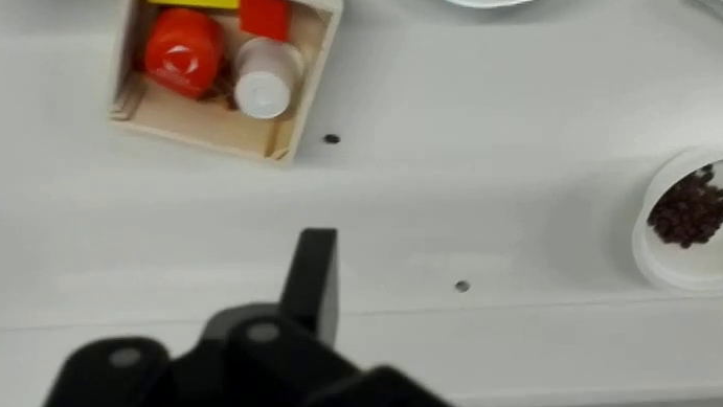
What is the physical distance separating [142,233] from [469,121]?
29.6 cm

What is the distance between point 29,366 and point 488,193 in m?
0.434

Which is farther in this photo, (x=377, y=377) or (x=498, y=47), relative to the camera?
(x=498, y=47)

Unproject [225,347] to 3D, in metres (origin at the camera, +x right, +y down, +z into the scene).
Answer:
(-0.020, 0.021, 0.115)

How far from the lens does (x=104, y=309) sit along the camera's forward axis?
72.7 cm

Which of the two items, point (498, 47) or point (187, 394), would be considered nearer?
point (187, 394)

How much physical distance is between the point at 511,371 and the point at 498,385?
19 millimetres

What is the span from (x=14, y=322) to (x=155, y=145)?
0.251 meters

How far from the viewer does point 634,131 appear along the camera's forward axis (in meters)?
0.613

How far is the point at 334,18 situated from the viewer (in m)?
0.492

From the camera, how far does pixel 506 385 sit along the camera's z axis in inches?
27.12

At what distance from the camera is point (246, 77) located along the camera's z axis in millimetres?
520

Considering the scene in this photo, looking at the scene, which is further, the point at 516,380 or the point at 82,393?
the point at 516,380

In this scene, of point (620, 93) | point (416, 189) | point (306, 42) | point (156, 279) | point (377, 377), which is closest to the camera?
point (377, 377)

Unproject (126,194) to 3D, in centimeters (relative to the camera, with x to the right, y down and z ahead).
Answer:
(-19.4, -0.8, 64.6)

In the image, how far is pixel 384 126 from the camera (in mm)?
608

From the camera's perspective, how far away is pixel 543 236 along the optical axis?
68.3 cm

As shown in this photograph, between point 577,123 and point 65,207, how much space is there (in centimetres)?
42.8

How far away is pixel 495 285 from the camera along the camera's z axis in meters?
0.718

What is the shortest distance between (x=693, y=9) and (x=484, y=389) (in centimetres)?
36.2

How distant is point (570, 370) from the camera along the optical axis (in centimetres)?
70.3

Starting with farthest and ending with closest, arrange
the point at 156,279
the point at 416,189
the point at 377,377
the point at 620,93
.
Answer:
the point at 156,279 → the point at 416,189 → the point at 620,93 → the point at 377,377

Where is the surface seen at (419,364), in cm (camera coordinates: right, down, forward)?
(5.3, 14.6, 70.4)
